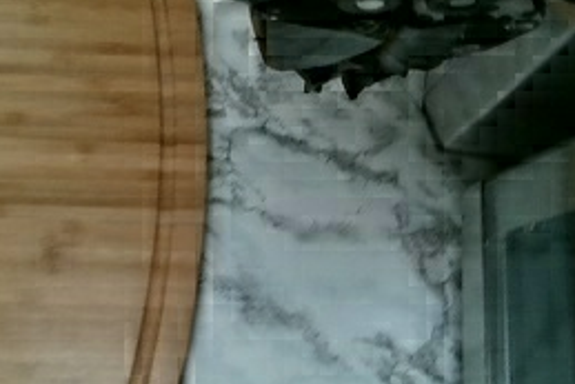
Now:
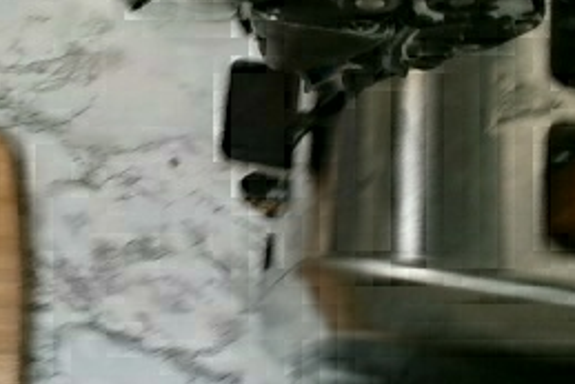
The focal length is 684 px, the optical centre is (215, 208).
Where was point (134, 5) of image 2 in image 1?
out of view
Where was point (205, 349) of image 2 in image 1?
[364, 151]
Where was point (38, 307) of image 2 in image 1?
[213, 113]
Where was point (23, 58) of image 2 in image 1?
out of view
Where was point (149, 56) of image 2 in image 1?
out of view
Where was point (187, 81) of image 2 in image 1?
out of view
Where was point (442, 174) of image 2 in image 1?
out of view
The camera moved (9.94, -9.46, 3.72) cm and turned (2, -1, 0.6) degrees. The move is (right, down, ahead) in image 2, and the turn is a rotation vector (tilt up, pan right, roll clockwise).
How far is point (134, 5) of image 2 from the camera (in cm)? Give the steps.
In image 1: out of view, so can't triangulate
Estimated depth: about 41.2 cm
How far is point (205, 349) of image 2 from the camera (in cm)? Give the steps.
In image 1: (364, 151)
Lens distortion: small
With the camera's turn undone = (364, 151) rotated by (-2, 1, -0.6) degrees = (376, 173)
Disparity in y = 173 - 349 = -176 px
Pixels from centre = 173 - 208 = -35 px
Depth = (focal length * move down - pixels from centre * move ahead) / disparity = (684 * (-9.46) - (-35) * 3.72) / (-176) = (-6470.64 - (-130.2)) / (-176) = -6340.44 / (-176) = 36.0 cm
